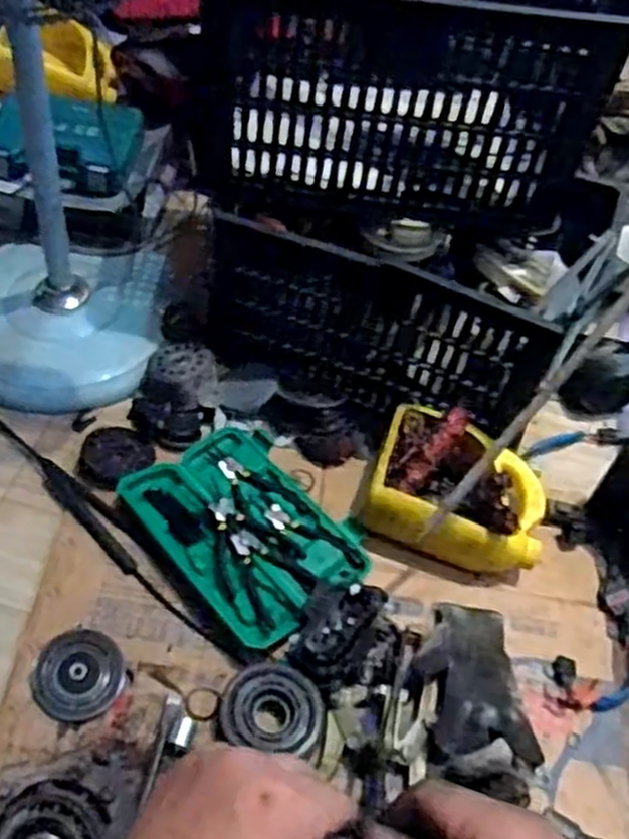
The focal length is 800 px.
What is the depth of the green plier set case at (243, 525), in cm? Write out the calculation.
Edge pixels: (156, 464), (295, 635)
Actual size ≈ 28.2 cm
Size in the image = √((295 - 156)² + (635 - 464)²) = 220 px
Distance = focal length · actual size / size in the image = 800 · 28.2 / 220 = 102.5 cm
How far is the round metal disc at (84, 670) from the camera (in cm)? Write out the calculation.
Edge pixels: (78, 627), (78, 725)
Actual size ≈ 11.2 cm
Size in the image = 725 - 627 = 98 px
Distance = focal length · actual size / size in the image = 800 · 11.2 / 98 = 91.4 cm
